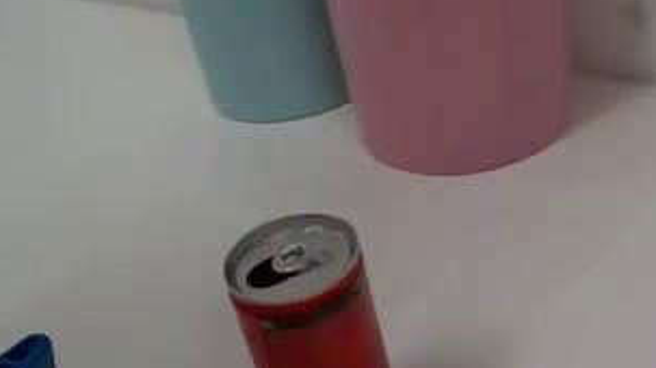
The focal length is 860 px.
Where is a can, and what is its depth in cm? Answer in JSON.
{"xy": [310, 327], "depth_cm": 30.6}
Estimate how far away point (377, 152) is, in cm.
56.4
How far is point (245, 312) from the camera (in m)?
0.312
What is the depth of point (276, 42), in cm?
60.4
